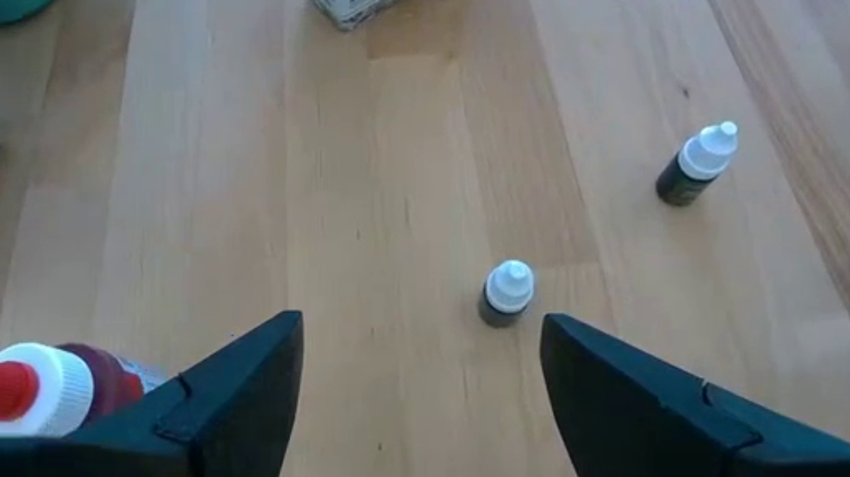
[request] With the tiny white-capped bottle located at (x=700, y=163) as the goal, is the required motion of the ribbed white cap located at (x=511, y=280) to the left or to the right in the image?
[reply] right
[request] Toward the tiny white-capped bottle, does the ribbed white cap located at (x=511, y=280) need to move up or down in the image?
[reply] up
